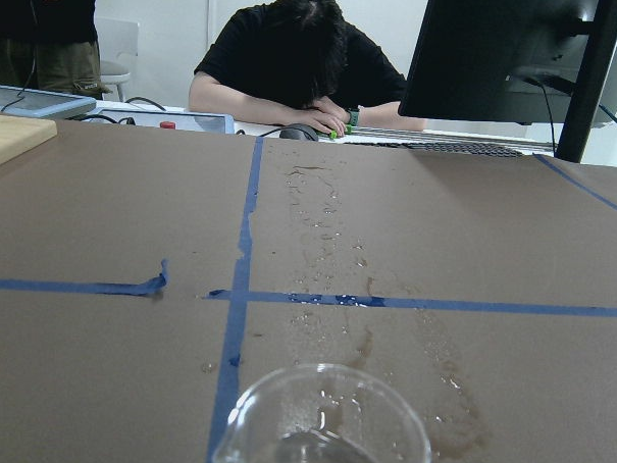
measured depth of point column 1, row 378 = 20cm
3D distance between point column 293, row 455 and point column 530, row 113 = 78cm
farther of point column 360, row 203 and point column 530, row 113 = point column 530, row 113
